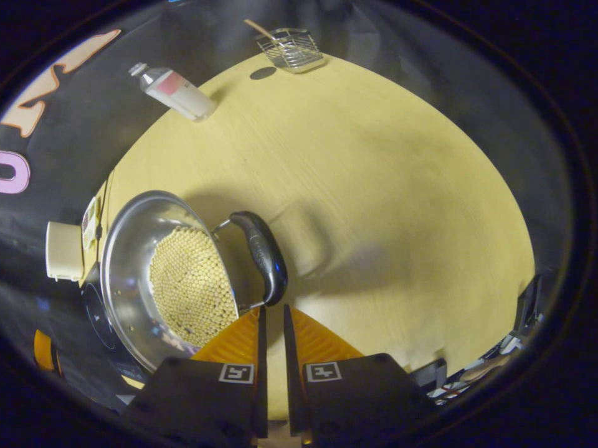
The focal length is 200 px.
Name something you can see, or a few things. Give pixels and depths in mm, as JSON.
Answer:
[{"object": "pot", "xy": [164, 274], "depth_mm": 235}]

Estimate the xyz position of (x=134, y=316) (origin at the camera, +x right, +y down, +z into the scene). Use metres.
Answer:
(-0.259, 0.172, 0.207)

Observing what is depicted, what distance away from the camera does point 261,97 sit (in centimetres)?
25.8

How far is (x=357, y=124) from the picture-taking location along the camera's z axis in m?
0.201

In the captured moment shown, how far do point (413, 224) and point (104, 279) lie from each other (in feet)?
1.404

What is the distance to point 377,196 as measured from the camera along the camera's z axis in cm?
18.2

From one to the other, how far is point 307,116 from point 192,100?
19.5 cm

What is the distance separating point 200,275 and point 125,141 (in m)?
0.503

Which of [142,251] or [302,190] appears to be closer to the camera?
[302,190]

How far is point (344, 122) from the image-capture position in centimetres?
20.7

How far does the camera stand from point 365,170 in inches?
7.47

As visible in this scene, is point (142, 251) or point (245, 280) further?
point (142, 251)

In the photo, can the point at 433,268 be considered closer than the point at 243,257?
Yes

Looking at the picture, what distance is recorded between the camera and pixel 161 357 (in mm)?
178

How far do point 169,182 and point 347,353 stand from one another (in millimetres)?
346

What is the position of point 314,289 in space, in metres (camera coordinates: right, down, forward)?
(0.017, 0.070, 0.181)

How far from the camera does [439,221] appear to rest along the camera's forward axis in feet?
0.518

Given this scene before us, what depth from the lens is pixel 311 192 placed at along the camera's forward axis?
20.2 cm
